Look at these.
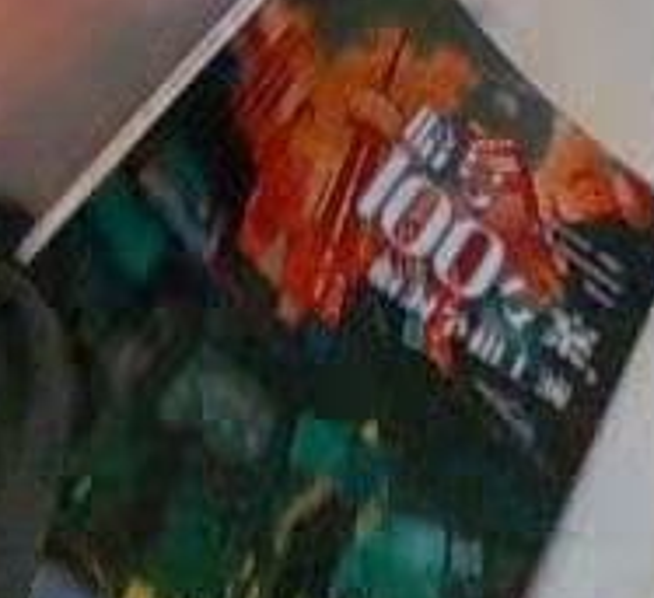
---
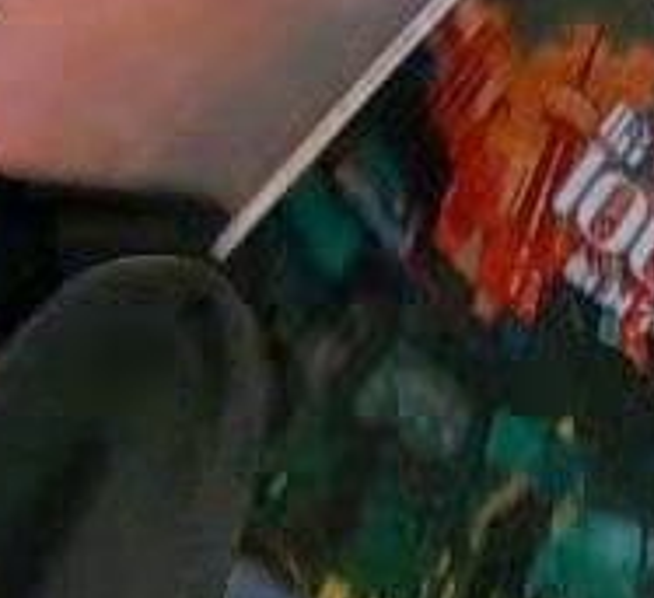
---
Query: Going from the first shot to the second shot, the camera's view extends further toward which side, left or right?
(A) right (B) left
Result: B
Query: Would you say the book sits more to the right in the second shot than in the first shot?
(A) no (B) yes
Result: B
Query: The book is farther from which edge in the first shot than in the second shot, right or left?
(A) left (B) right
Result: B
